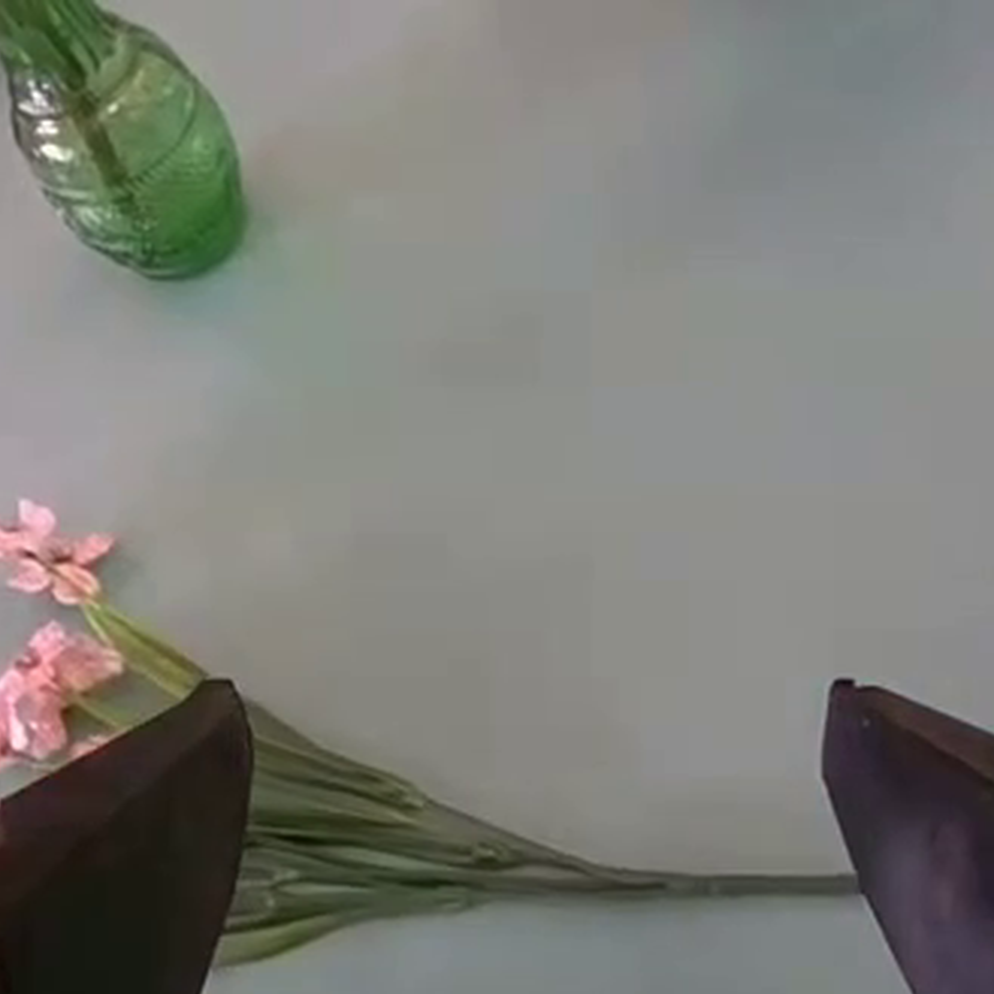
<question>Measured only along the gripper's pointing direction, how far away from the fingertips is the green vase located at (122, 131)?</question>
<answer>~0.265 m</answer>
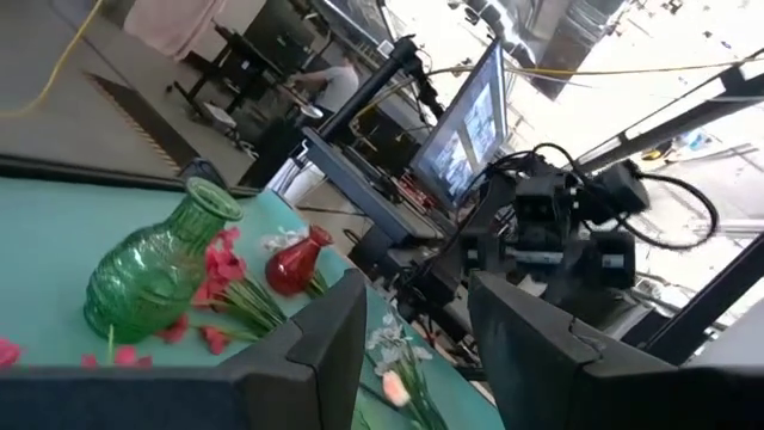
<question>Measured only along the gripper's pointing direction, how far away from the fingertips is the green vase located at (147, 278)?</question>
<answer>~0.151 m</answer>
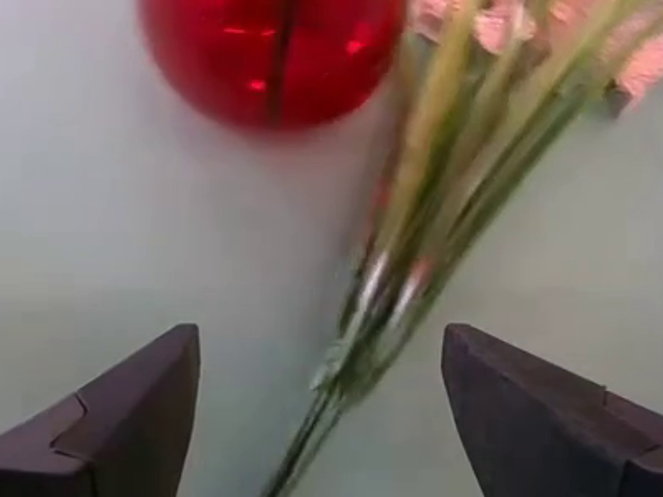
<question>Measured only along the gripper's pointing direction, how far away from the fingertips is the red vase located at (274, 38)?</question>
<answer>~0.038 m</answer>
